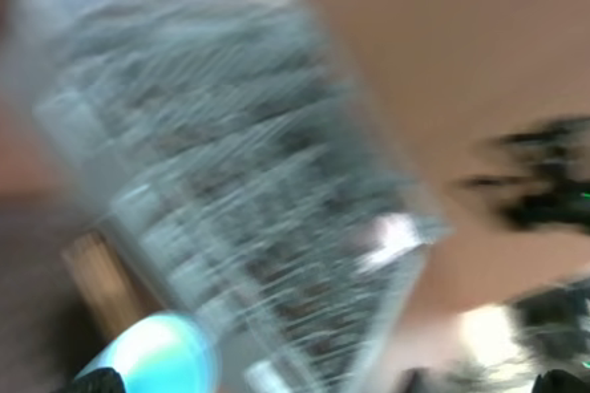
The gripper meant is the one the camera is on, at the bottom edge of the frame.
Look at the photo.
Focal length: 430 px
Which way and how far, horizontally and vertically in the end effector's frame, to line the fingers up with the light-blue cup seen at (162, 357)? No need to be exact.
13 centimetres left, 15 centimetres down.
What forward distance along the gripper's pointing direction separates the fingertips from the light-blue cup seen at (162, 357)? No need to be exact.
Around 18 centimetres.
